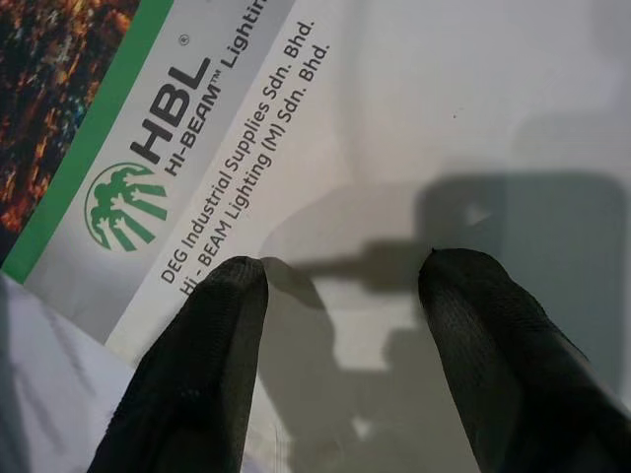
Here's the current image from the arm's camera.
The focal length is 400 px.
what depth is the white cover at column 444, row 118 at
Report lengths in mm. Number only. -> 97
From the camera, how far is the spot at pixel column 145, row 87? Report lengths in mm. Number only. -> 108
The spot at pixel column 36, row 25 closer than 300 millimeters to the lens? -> Yes
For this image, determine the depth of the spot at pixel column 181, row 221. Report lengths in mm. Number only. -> 111
